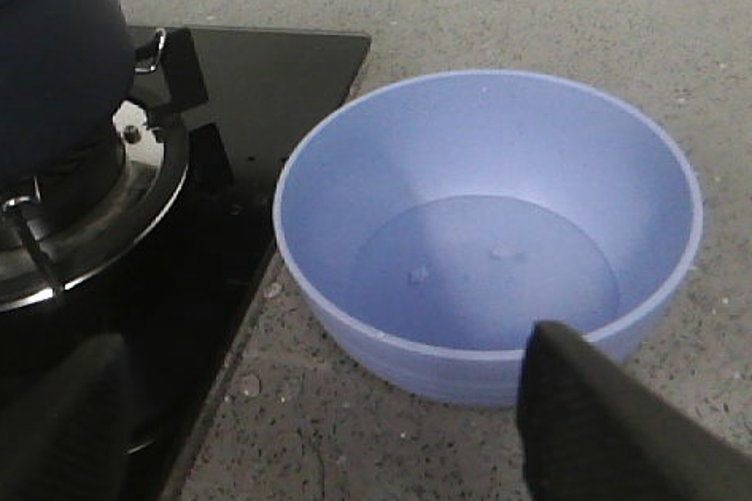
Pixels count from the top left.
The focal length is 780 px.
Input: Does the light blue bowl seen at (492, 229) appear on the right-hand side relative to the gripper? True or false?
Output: True
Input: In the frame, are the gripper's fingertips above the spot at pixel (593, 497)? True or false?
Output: True.
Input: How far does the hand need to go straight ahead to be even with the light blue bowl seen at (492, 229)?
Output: 8.4 inches along the approach axis.
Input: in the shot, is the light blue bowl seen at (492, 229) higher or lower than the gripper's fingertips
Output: In the shot, the light blue bowl seen at (492, 229) appears higher than the gripper's fingertips.
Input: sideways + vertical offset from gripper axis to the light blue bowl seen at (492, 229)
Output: Go 2.9 inches right and 2.9 inches down.
